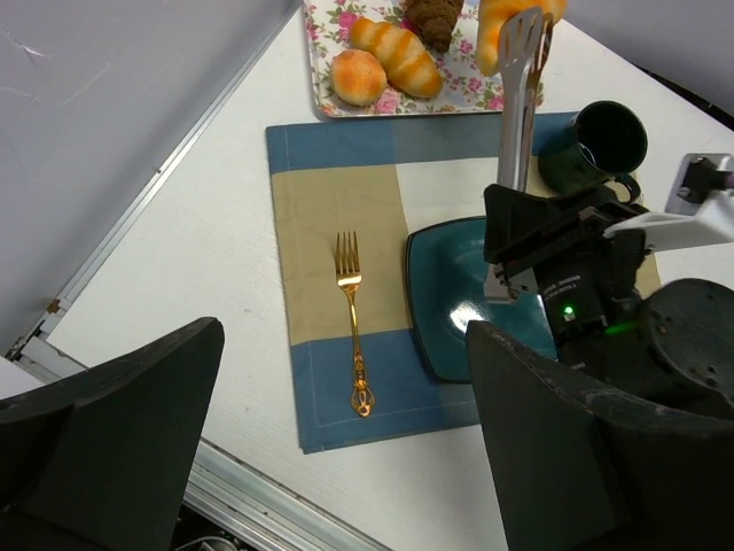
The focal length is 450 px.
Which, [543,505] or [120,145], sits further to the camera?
[120,145]

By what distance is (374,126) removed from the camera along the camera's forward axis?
0.54 meters

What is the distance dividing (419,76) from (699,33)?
0.37 meters

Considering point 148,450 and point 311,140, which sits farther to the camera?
point 311,140

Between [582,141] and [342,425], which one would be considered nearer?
[342,425]

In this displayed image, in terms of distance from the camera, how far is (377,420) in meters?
0.49

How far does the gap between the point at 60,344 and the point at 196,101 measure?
0.31 metres

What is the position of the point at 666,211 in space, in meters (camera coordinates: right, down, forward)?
(0.188, -0.042, 0.272)

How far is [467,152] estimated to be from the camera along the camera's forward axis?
556mm

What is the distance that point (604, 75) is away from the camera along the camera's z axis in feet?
2.02

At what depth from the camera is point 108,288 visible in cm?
47.8

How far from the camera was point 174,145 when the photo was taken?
524 millimetres

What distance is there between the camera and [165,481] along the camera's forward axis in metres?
0.11

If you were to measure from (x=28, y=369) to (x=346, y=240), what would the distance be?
1.182 feet

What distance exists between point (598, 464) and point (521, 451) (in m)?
0.03

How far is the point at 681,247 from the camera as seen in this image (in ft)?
0.91

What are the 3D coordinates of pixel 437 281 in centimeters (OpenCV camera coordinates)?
(8.9, 0.2, 50.7)

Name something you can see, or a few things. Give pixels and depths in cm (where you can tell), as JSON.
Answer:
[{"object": "tray", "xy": [333, 110], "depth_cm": 54.1}, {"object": "dark brown pastry", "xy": [434, 15]}, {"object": "round bun", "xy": [359, 77], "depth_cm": 51.6}, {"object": "croissant", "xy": [515, 12]}, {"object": "long orange roll", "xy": [395, 56], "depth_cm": 53.1}]
